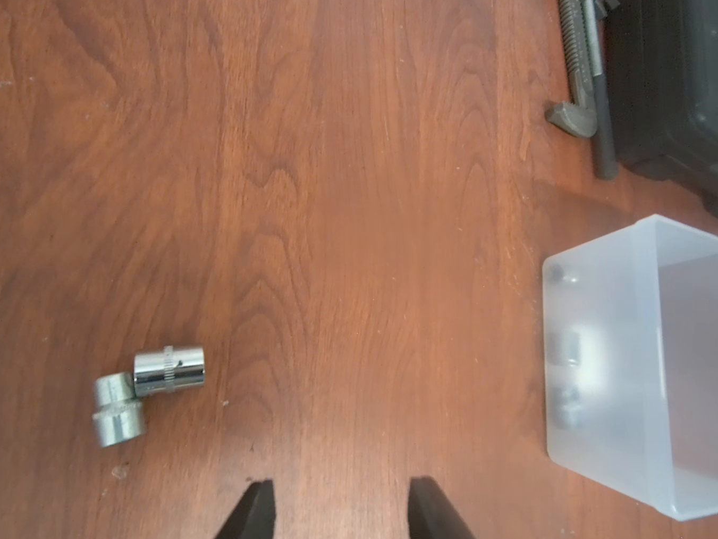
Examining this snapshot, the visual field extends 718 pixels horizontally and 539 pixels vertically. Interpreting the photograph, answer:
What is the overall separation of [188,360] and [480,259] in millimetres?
182

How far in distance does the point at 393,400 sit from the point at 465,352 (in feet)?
0.19

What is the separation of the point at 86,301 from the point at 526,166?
282 millimetres

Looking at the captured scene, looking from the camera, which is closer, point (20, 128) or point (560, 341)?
point (20, 128)

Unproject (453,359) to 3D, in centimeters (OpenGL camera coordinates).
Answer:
(5.6, -5.1, -21.6)

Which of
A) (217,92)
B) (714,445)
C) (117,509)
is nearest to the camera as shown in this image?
(117,509)

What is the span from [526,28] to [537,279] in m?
0.19

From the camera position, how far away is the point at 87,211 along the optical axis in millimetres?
144

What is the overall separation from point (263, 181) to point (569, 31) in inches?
11.81

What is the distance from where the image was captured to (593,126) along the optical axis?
0.30 meters

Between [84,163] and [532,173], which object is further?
[532,173]

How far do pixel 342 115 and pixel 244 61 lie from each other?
5.7 centimetres

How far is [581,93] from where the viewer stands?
0.31m

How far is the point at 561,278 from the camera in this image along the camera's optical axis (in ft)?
0.81

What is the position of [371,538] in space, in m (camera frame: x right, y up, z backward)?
(0.006, -0.128, -0.176)

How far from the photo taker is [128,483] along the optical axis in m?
0.14

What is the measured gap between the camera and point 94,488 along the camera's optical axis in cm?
13.0

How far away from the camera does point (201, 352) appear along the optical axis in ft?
0.46

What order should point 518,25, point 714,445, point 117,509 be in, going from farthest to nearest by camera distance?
point 518,25 → point 714,445 → point 117,509

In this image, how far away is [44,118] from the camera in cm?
14.3

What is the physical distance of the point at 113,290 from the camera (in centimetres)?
14.4

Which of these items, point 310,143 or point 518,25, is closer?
point 310,143

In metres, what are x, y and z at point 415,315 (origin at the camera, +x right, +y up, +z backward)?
(0.032, -0.026, -0.209)
